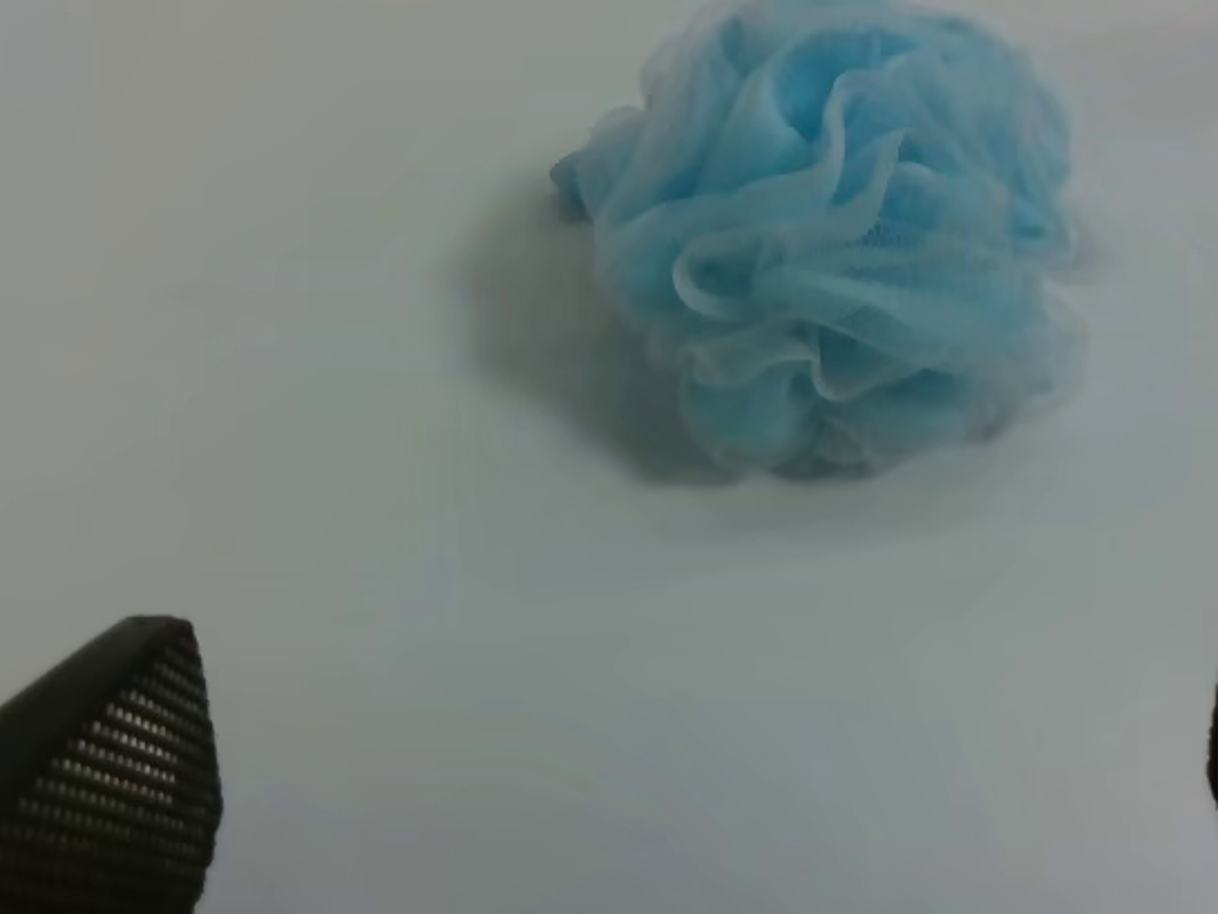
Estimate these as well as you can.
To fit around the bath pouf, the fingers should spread 5.2 in.
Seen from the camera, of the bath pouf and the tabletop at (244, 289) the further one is the tabletop.
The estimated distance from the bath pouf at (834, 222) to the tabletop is 8.4 in.
